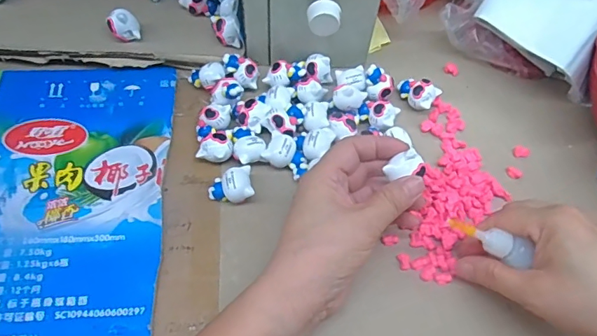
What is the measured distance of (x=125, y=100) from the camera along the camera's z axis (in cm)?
39.7

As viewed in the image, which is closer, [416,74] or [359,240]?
[359,240]

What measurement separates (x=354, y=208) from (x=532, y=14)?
247 mm

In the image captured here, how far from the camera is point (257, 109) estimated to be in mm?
378

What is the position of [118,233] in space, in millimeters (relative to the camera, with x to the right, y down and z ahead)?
(-129, 47, 337)

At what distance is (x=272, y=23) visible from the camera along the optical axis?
0.386 m

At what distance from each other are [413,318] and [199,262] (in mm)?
154

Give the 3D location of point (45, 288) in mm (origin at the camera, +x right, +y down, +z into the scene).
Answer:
(-170, 81, 316)

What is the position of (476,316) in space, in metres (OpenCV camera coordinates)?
(0.123, 0.103, 0.326)

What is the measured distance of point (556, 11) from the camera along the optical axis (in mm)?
390

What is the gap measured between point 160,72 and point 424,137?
234mm

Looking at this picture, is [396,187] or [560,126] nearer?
[396,187]

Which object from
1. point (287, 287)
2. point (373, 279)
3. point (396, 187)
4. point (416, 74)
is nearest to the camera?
point (287, 287)

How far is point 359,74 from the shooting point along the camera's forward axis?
1.312 ft

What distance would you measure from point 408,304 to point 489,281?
56mm

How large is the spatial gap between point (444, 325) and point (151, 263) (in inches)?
8.16

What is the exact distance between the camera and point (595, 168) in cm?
38.3

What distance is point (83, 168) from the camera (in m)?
0.363

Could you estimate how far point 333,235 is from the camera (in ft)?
0.904

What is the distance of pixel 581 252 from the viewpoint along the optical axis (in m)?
0.263

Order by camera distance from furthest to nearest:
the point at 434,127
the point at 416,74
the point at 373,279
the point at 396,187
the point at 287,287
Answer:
the point at 416,74, the point at 434,127, the point at 373,279, the point at 396,187, the point at 287,287

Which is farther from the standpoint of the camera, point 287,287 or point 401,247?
point 401,247

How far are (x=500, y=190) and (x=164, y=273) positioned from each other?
0.258 m
